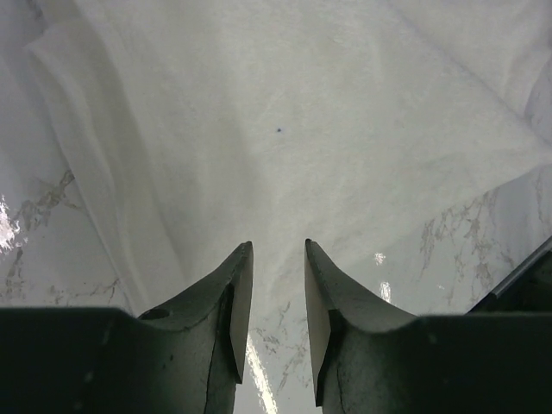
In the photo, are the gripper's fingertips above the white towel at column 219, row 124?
No
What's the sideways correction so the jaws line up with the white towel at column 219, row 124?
Left 0.034 metres
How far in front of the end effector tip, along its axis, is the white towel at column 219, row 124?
0.084 metres
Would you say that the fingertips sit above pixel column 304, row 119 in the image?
No
